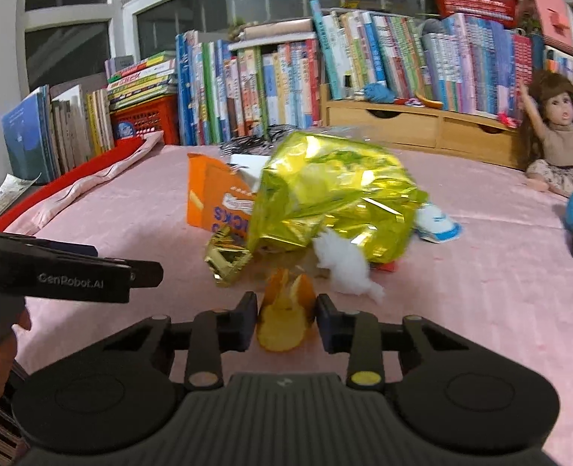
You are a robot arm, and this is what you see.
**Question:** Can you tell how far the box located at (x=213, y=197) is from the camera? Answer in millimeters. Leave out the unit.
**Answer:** 270

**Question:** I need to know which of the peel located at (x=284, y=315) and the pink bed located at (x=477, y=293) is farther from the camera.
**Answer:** pink bed

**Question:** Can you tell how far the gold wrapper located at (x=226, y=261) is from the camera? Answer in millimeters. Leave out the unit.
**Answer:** 219

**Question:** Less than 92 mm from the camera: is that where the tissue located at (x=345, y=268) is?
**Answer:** no

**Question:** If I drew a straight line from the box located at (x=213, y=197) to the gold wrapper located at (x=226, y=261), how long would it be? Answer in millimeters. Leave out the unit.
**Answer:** 81

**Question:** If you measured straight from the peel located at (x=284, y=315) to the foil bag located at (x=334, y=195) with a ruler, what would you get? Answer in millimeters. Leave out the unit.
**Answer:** 130

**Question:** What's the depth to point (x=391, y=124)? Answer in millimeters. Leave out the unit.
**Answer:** 521

